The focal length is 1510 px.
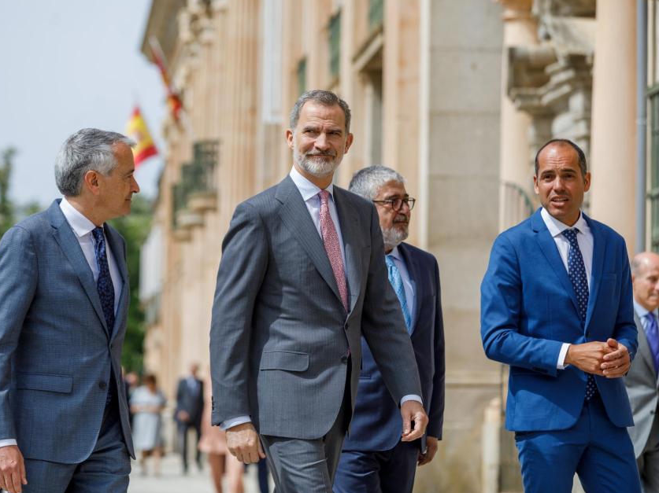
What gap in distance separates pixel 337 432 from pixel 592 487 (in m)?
1.13

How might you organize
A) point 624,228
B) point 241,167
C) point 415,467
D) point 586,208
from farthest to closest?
point 241,167 > point 586,208 > point 624,228 > point 415,467

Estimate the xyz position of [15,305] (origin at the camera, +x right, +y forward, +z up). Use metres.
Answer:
(-1.24, 5.99, -0.23)

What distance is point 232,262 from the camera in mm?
5992

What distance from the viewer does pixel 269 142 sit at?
32810 millimetres

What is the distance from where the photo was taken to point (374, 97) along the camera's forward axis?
2191cm

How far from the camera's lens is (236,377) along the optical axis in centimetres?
586

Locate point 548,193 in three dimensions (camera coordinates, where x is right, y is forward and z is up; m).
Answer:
(0.96, 6.65, 0.23)

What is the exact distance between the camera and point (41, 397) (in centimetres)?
606

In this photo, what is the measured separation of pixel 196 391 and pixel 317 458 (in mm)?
21716

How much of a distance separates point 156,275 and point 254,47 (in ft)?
93.6

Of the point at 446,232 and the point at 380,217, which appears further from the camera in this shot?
the point at 446,232

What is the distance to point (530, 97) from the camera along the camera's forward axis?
15227 mm

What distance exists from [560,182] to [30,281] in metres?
2.31

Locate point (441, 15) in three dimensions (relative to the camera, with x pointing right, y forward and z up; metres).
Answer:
(1.23, 16.70, 2.55)

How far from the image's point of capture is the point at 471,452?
15597 millimetres

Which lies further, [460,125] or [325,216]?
[460,125]

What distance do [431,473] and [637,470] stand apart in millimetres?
9088

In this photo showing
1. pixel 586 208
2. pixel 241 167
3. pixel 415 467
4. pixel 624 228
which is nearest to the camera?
pixel 415 467

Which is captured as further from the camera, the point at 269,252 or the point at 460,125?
the point at 460,125

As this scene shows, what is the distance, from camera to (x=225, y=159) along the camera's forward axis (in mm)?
36653

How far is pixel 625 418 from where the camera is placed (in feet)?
20.9

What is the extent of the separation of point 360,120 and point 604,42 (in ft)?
32.6
